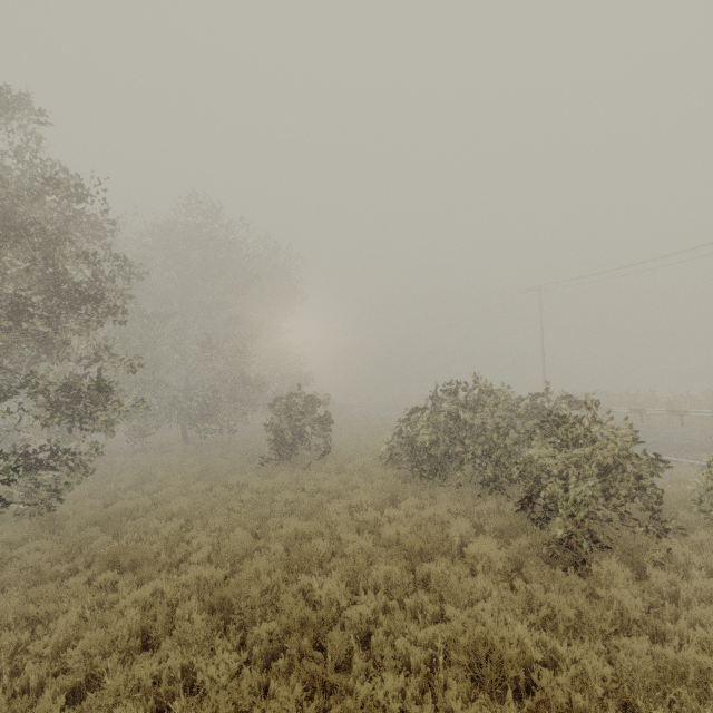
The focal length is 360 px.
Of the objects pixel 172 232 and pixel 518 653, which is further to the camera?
pixel 172 232

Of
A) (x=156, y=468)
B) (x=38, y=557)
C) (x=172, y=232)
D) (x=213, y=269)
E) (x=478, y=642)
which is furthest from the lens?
(x=213, y=269)

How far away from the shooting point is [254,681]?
421 cm

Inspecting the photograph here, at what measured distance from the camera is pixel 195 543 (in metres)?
8.20

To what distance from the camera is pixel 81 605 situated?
21.1ft

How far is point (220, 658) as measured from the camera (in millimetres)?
4586

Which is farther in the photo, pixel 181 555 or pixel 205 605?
pixel 181 555

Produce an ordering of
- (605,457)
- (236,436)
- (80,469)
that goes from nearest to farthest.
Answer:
(605,457) → (80,469) → (236,436)

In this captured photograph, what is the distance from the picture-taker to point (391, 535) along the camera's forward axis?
25.1 feet

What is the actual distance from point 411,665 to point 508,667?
1153 mm

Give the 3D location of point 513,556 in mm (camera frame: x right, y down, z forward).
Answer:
(3067, 3918, 6984)

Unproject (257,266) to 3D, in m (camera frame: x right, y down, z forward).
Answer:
(-8.68, -7.90, 31.39)

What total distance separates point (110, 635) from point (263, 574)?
229 centimetres

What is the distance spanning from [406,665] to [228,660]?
90.1 inches

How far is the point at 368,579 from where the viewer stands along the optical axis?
244 inches

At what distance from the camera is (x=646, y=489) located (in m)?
7.06

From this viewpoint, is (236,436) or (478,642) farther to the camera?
(236,436)

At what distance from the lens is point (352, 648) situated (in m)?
5.12

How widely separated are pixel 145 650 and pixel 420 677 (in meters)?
4.22

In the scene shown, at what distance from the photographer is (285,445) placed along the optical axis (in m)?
15.0

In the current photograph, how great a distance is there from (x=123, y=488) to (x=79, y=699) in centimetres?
1084

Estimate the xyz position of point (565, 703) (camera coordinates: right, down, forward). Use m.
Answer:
(2.26, 3.76, 3.86)

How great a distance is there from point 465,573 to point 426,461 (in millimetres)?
4918
